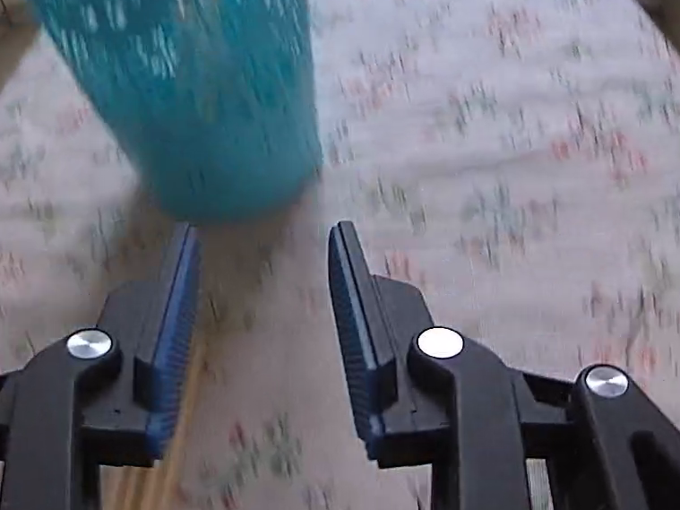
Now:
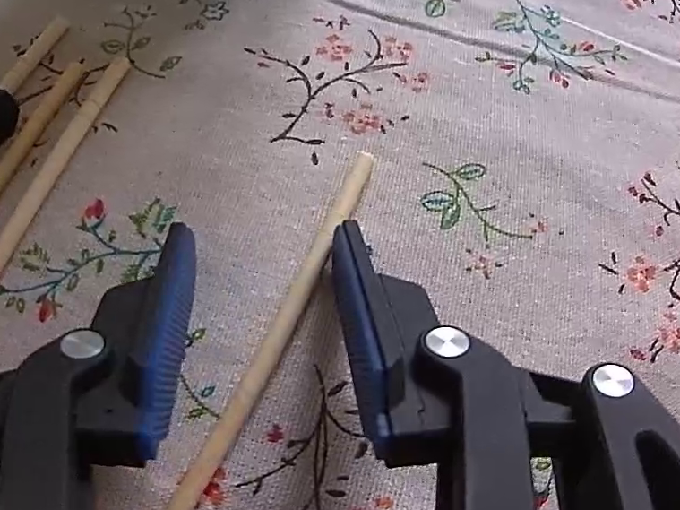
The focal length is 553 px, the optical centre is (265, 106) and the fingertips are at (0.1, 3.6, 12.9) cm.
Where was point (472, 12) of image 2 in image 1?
[445, 213]
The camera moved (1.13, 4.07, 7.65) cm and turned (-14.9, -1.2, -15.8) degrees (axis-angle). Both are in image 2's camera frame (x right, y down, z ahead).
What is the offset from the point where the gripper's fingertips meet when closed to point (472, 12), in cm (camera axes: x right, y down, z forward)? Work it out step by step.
Match in image 1: (445, 213)
Lens distortion: too large to triangulate
Estimated depth ≈ 18.1 cm
Right of the camera ≈ 7.2 cm
Down from the camera ≈ -3.3 cm
Offset = (right, down, depth) − fingertips = (7.2, -3.3, 18.1) − (0.1, 3.6, 12.9) = (7.1, -6.9, 5.2) cm
Between the fingers? no
